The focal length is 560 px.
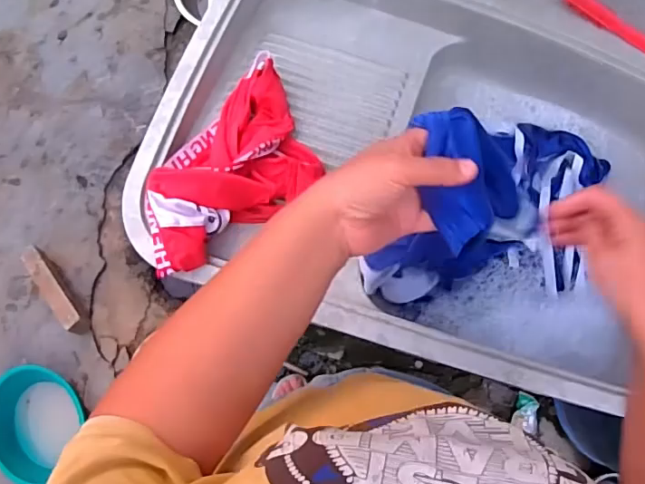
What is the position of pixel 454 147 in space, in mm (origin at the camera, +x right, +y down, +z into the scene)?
(109, -80, 453)

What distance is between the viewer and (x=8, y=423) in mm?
1334

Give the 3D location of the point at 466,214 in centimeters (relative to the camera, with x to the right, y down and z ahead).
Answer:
(11.8, -2.3, 44.7)

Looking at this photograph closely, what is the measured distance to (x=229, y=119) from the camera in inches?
28.01

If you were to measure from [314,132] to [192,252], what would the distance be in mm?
242

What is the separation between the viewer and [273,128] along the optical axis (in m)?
0.71

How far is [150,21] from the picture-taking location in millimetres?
1660

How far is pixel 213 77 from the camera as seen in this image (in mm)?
728

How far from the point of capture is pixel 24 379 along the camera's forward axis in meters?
1.36

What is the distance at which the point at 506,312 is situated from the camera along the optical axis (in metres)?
0.79

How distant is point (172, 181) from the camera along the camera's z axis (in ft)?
2.06

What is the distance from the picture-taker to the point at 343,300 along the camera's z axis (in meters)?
0.67

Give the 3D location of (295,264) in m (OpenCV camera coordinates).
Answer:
(-0.019, 0.016, 0.395)
